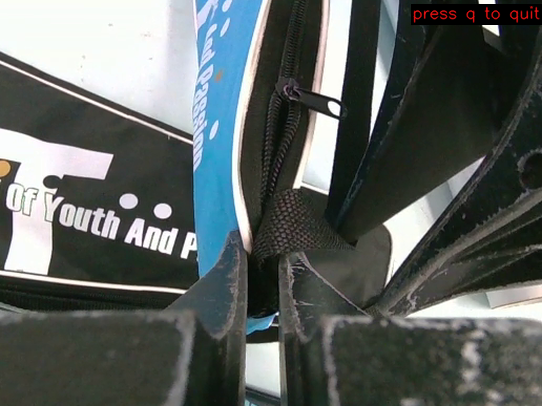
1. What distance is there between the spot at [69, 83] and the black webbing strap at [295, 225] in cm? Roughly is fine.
Around 30 centimeters.
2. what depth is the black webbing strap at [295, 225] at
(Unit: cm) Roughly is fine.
Looks like 12 centimeters.
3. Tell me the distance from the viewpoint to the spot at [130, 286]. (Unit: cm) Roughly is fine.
Looks like 28 centimeters.
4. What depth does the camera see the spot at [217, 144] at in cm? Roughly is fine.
Around 15 centimeters.
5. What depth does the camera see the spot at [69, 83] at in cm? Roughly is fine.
Around 34 centimeters.
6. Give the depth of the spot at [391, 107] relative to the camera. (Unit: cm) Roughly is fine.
Its depth is about 14 centimeters.
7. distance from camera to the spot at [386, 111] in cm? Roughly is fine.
The camera is 14 centimeters from the spot at [386, 111].
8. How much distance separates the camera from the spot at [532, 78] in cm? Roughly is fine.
The spot at [532, 78] sits about 9 centimeters away.
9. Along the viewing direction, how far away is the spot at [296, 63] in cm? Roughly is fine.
The camera is 14 centimeters from the spot at [296, 63].
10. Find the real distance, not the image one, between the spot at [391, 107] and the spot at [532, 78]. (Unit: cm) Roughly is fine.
~5 centimeters
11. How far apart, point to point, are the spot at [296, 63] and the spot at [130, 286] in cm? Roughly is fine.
It comes to 21 centimeters.
